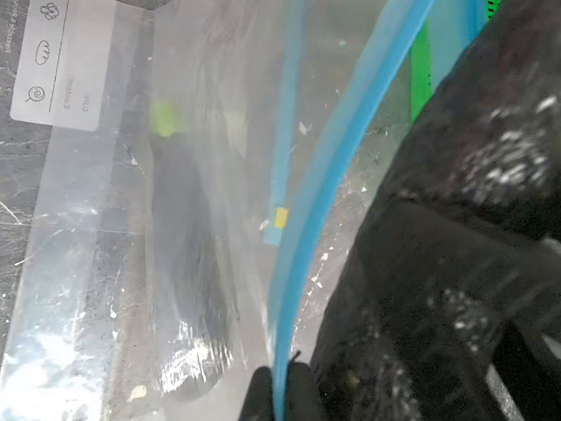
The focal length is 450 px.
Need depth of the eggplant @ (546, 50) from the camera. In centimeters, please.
I'd estimate 7.5 cm.
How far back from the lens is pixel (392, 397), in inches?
3.6 in from the camera.
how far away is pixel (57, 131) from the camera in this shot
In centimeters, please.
The depth is 29.2 cm.
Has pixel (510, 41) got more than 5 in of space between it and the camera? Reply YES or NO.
NO.
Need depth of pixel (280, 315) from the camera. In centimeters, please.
About 9.5 cm.
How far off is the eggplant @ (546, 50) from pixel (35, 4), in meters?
I'd say 0.313 m.
